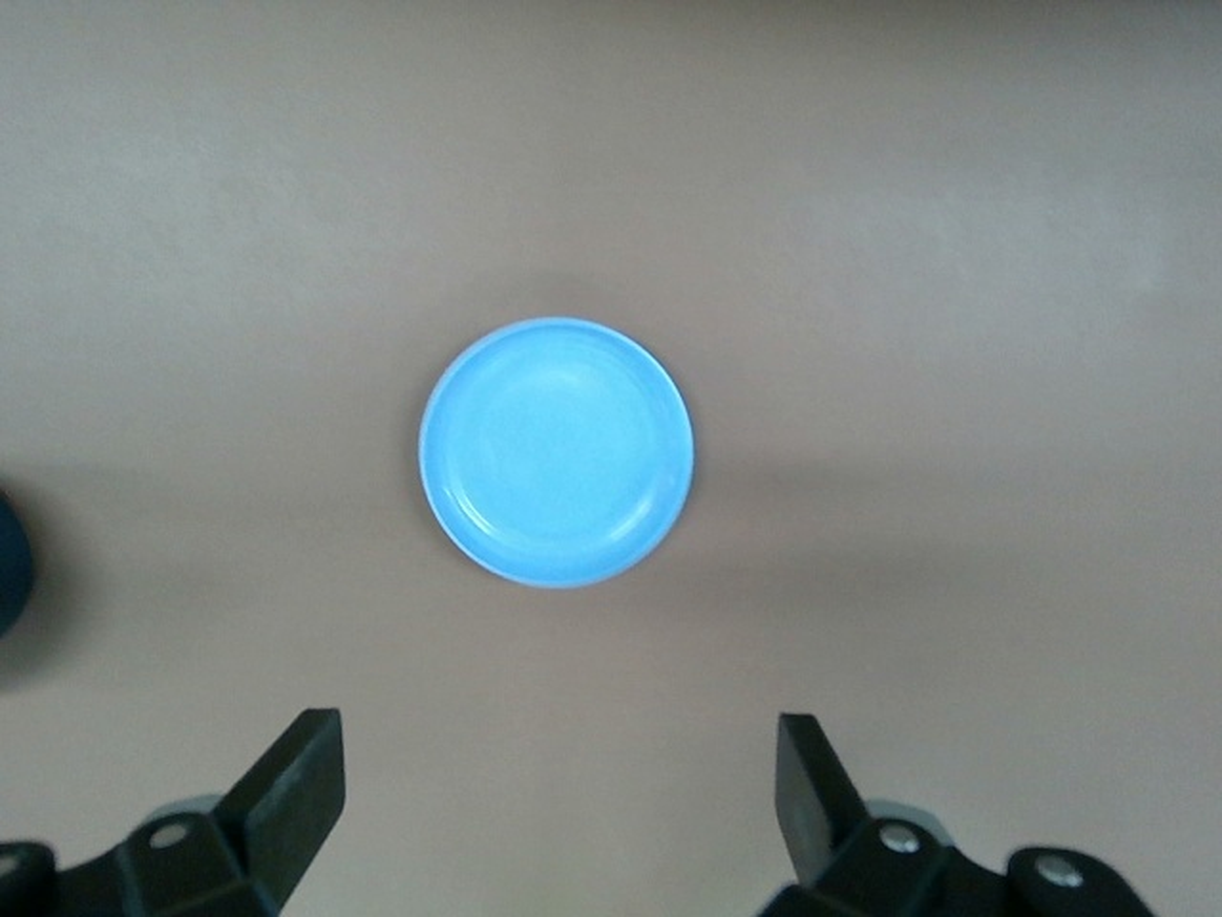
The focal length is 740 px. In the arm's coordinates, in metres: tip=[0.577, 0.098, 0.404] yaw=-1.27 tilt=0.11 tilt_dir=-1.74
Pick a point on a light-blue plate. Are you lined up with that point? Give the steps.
Light-blue plate: at (558, 453)
Where the gripper would land: (542, 454)
Gap right in the image ≈ 0.012 m
Gap up in the image ≈ 0.001 m
Image right, in the arm's axes = (cos(yaw), sin(yaw)) = (cos(-1.27), sin(-1.27)) = (0.296, -0.955)
Image up, in the arm's axes = (-sin(yaw), cos(yaw)) = (0.955, 0.296)
Move = gap right × image right + gap up × image up = 0.012 × (0.296, -0.955) + 0.001 × (0.955, 0.296) = (0.005, -0.011) m
Goal = tip + move = (0.577, 0.098) + (0.005, -0.011) = (0.582, 0.087) m
Length of the move = √(0.005² + (-0.011)²) = 0.012 m
Lined up (within 0.02 m)? 0.012 < 0.02, so yes
